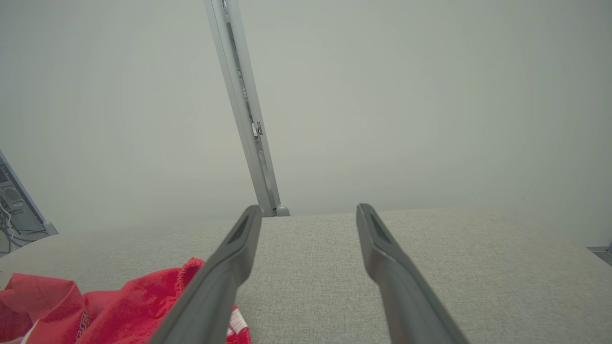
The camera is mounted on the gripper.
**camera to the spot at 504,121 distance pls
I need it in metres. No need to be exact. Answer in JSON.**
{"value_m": 0.54}

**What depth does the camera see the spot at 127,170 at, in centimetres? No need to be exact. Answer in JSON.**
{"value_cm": 76}

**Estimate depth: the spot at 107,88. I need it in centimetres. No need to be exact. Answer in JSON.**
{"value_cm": 65}

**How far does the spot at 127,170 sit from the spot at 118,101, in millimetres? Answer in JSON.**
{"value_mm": 221}

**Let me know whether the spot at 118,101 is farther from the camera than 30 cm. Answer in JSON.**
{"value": true}

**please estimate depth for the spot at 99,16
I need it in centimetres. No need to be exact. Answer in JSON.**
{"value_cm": 57}

